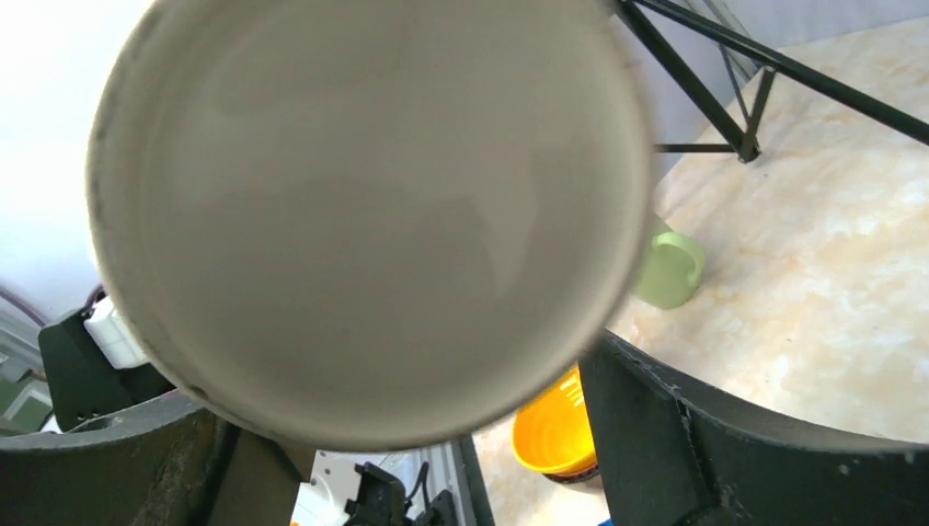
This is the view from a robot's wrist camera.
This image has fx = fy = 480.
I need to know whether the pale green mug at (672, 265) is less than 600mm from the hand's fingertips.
yes
